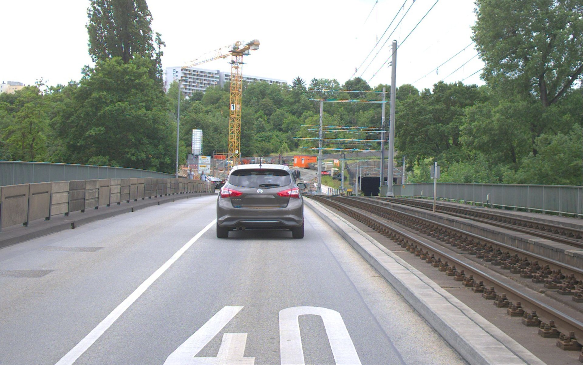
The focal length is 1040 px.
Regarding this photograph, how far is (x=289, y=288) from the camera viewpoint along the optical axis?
12.5m

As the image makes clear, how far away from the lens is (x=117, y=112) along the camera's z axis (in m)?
76.8

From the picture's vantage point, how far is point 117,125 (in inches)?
3092

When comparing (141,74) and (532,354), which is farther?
(141,74)

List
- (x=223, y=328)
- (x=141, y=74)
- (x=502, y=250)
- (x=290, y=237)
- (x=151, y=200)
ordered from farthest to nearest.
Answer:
(x=141, y=74), (x=151, y=200), (x=290, y=237), (x=502, y=250), (x=223, y=328)

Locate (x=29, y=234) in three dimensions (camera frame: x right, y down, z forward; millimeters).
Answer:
(-4705, 1005, 18804)

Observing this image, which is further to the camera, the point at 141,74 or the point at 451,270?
the point at 141,74

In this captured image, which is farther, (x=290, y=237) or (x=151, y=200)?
(x=151, y=200)

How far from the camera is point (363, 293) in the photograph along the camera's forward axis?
39.7 ft

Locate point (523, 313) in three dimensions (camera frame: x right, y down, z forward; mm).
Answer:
(2423, 1381, 10750)

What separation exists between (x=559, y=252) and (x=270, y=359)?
11.0 meters

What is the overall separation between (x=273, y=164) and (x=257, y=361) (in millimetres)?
13574

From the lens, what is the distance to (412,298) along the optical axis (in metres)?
11.6

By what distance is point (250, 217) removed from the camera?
19.9 meters

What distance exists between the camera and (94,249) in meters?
17.8

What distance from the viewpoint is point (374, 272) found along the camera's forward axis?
1450cm

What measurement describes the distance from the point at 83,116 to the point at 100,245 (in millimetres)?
61832

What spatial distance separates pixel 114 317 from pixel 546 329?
418cm

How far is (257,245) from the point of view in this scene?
1931cm

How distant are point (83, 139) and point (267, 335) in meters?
72.2

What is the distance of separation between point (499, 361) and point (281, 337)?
89.6 inches

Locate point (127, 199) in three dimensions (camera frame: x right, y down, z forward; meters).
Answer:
(-5.16, 0.67, 33.10)

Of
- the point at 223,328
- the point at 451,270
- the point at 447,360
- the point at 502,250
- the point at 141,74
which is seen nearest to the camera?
the point at 447,360
